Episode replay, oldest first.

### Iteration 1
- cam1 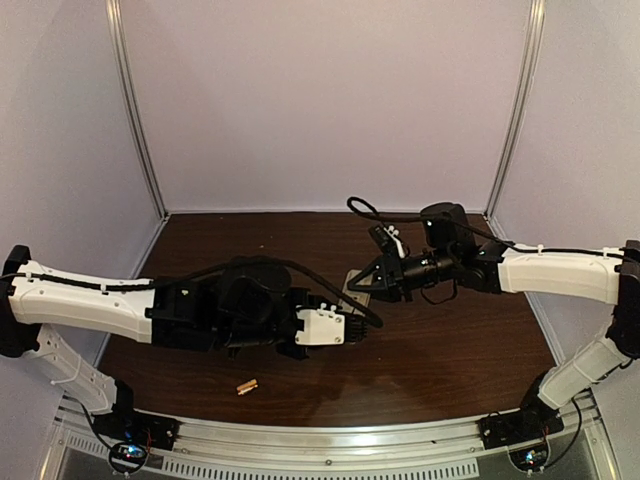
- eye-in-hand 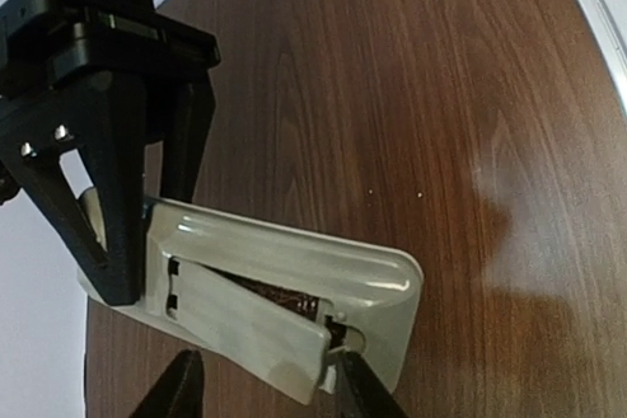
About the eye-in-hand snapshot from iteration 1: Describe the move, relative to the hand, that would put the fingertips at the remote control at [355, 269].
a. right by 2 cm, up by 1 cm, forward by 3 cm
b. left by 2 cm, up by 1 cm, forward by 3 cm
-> a

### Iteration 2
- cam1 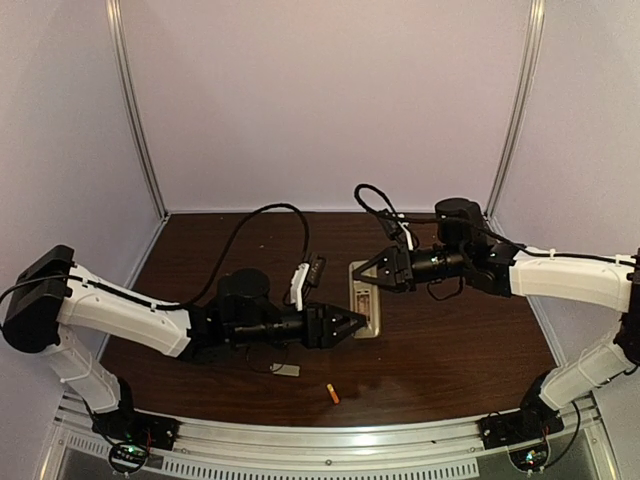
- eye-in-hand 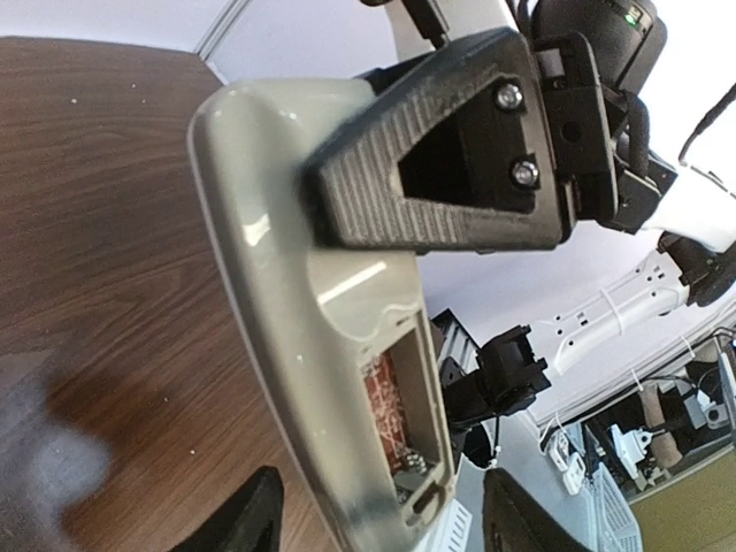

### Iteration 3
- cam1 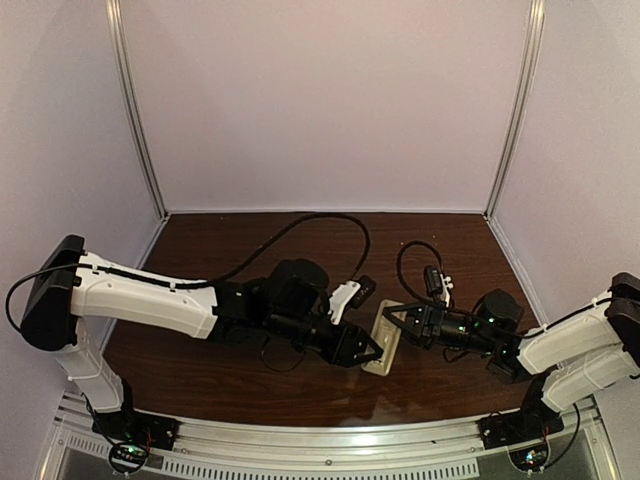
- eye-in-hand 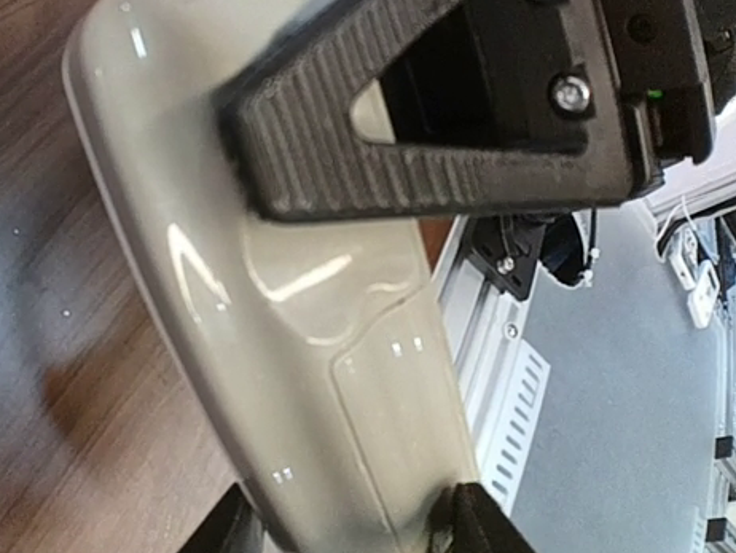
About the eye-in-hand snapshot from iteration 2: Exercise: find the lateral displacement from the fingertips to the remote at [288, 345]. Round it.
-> Left by 2 cm
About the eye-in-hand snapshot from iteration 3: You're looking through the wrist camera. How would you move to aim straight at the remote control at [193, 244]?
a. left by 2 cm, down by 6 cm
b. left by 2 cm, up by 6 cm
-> b
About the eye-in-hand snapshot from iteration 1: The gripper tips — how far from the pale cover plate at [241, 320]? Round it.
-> 3 cm
